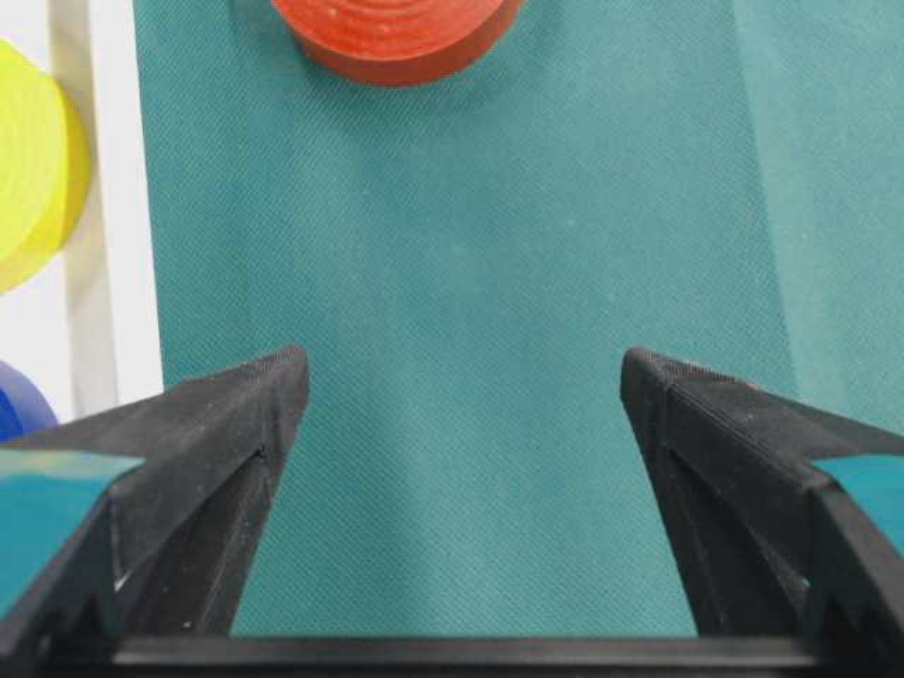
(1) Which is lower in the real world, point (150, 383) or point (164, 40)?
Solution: point (164, 40)
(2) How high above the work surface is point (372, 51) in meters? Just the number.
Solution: 0.018
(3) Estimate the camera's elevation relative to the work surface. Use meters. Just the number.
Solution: 0.237
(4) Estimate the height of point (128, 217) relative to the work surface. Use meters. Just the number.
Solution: 0.041
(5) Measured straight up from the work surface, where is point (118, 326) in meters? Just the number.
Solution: 0.042
